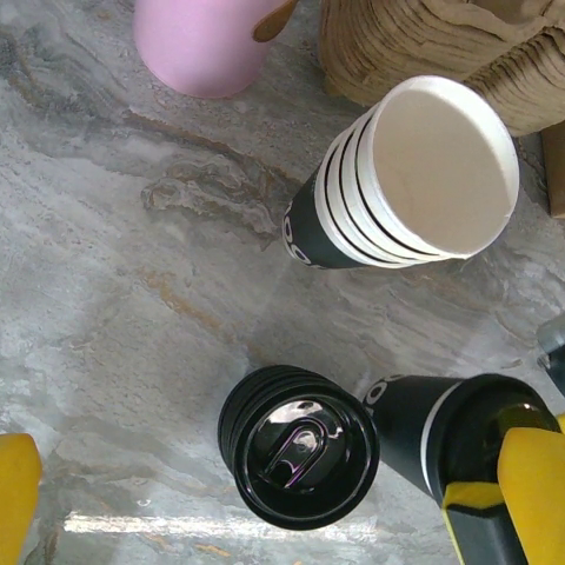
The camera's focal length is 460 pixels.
Query: Between the pink cup located at 195,44 and the image centre, which has the smaller pixel x-coordinate, the centre or the object?
Result: the object
Query: When swapping the black lid located at 299,447 and the pink cup located at 195,44, which object travels toward the right of the frame: the pink cup located at 195,44 or the black lid located at 299,447?
Result: the pink cup
